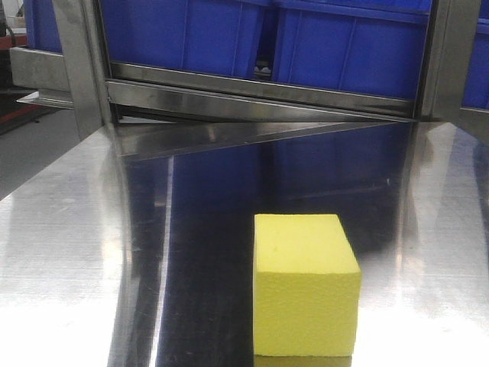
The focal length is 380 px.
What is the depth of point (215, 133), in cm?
71.0
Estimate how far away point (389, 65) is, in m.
0.72
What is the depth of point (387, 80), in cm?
73.7
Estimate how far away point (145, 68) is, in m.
0.72
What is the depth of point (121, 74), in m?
0.72
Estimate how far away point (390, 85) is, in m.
0.74
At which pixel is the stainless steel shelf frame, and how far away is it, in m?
(147, 113), 0.767 m
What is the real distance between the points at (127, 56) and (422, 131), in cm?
58.4
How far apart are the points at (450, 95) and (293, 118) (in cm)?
27.4
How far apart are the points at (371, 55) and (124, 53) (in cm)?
48.2
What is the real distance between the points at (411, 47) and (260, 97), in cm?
29.8
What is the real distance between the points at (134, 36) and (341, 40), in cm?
39.6
